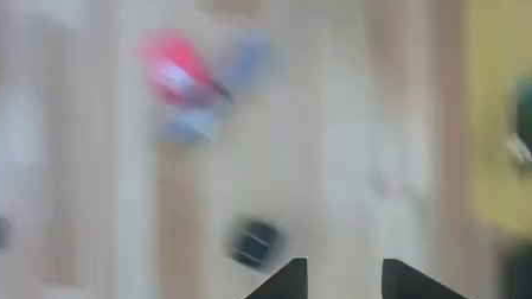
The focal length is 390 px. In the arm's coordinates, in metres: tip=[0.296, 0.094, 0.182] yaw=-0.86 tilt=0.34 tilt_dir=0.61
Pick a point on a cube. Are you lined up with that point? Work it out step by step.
Cube: at (254, 242)
Spot straight below the gripper: (313, 224)
Error right in the image ≈ -0.042 m
Error up in the image ≈ -0.010 m
Image right, in the arm's axes = (cos(yaw), sin(yaw)) = (cos(-0.86), sin(-0.86)) = (0.652, -0.758)
Image up, in the arm's axes = (-sin(yaw), cos(yaw)) = (0.758, 0.652)
Move = error right × image right + error up × image up = -0.042 × (0.652, -0.758) + (-0.010) × (0.758, 0.652) = (-0.035, 0.025) m
Goal = tip + move = (0.296, 0.094) + (-0.035, 0.025) = (0.261, 0.119) m
Length of the move = √((-0.035)² + 0.025²) = 0.043 m
Lined up (within 0.02 m)? 0.043 ≥ 0.02, so no
